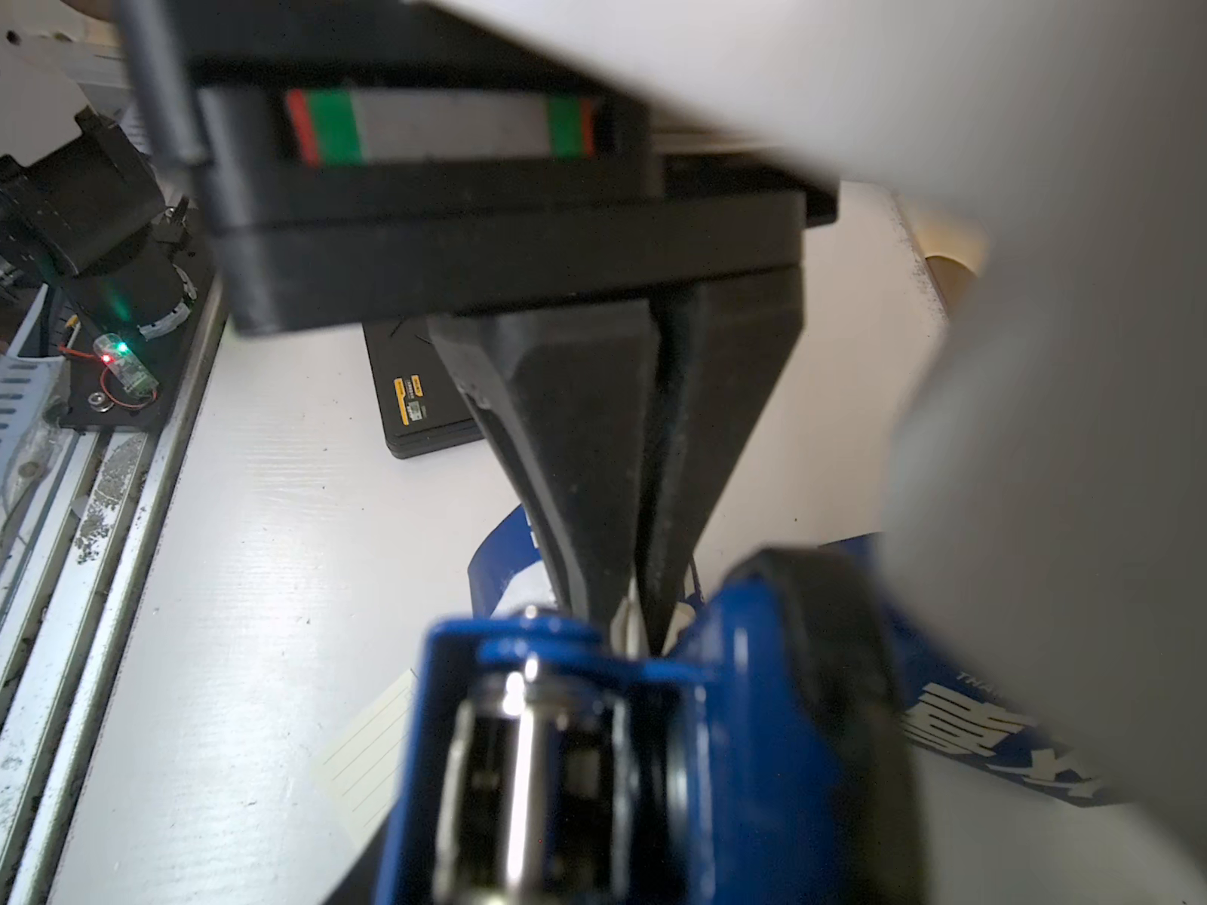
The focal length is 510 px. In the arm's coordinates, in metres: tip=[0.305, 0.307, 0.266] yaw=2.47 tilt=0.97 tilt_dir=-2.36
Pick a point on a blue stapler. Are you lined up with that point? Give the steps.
Blue stapler: pixel (626, 746)
Where the gripper would land if lowered vertically: (511, 734)
Offset right in the picture ~ -0.004 m
Offset up in the picture ~ -0.001 m
Picture right, in the arm's axes = (cos(yaw), sin(yaw)) = (cos(2.47), sin(2.47)) = (-0.783, 0.622)
Picture up, in the arm's axes = (-sin(yaw), cos(yaw)) = (-0.622, -0.783)
Move = offset right * picture right + offset up * picture up = -0.004 * (-0.783, 0.622) + (-0.001) * (-0.622, -0.783) = (0.004, -0.002) m
Target = tip + move = (0.305, 0.307) + (0.004, -0.002) = (0.309, 0.305) m
Distance to move = sqrt(0.004**2 + (-0.002)**2) = 0.004 m
Lined up (within 0.02 m)? 0.004 < 0.02, so yes
